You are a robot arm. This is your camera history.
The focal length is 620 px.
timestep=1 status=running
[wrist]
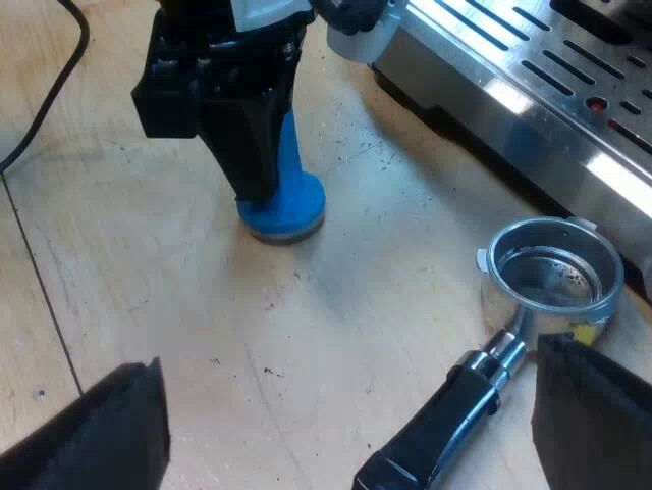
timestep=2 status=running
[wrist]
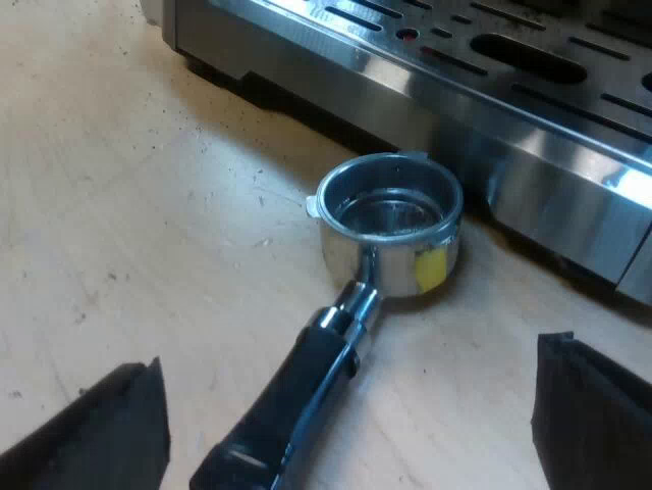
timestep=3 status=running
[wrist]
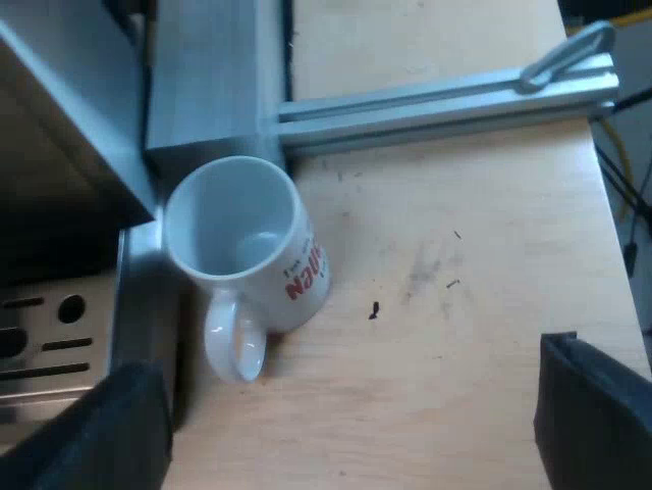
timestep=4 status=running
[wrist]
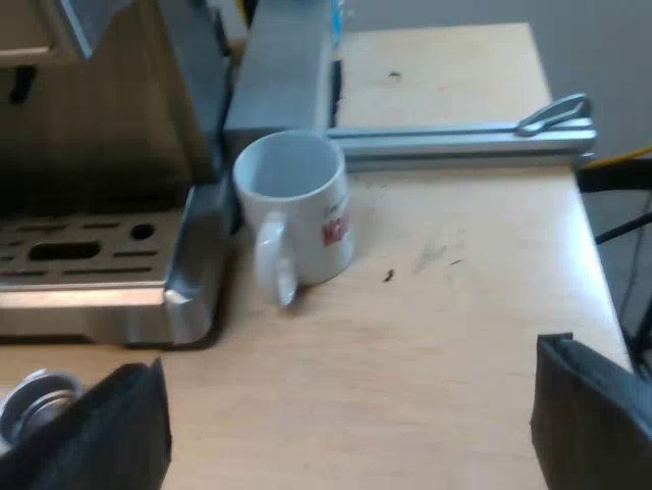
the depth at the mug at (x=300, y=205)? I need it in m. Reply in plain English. 0.434 m from the camera.
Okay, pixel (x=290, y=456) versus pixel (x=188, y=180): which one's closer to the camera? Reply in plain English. It looks like pixel (x=290, y=456) is nearer.
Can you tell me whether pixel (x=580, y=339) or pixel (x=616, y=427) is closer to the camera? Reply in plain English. Pixel (x=616, y=427), it seems.
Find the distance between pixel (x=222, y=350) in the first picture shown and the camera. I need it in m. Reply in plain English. Maybe 0.311 m.
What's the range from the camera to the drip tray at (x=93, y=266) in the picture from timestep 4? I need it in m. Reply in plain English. The drip tray at (x=93, y=266) in the picture from timestep 4 sits about 0.457 m away.
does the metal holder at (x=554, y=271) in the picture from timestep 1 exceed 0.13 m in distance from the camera yes
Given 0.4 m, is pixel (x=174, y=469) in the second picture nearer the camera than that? yes
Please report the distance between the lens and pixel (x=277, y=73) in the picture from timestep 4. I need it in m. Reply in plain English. The camera is 0.580 m from pixel (x=277, y=73) in the picture from timestep 4.
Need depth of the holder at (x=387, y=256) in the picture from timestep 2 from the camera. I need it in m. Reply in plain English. That's 0.235 m.
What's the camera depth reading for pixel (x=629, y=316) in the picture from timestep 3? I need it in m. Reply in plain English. Its depth is about 0.393 m.
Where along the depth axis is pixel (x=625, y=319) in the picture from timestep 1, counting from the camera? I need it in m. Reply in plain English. Close to 0.308 m.
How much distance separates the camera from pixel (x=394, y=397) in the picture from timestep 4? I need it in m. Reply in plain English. Depth: 0.425 m.
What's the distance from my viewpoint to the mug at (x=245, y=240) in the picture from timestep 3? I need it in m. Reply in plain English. It's roughly 0.429 m from the lens.
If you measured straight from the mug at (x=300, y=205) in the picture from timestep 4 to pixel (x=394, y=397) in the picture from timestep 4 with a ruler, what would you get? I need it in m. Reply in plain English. I'd say 0.147 m.
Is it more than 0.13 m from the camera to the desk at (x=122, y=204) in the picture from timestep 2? yes
